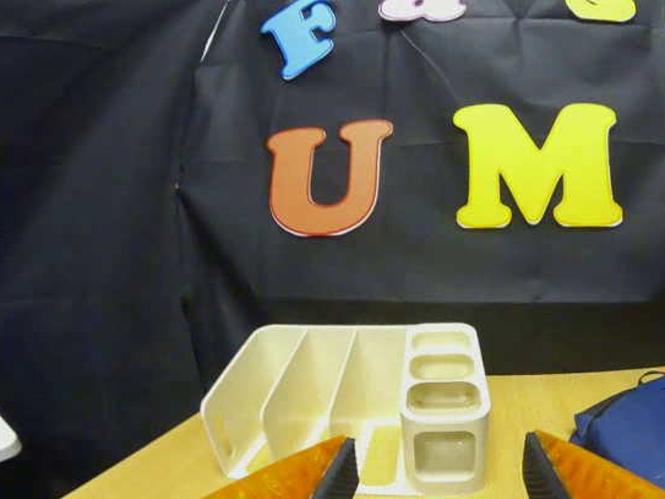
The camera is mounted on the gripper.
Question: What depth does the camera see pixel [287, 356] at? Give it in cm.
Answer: 60.0 cm.

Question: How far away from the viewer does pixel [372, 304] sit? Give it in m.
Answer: 0.811 m.

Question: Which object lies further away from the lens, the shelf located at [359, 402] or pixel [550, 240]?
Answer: Pixel [550, 240].

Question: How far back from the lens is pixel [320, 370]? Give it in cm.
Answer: 58.9 cm.

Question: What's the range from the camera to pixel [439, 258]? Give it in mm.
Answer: 761 mm.

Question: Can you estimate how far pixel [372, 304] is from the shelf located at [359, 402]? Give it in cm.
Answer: 28.2 cm.

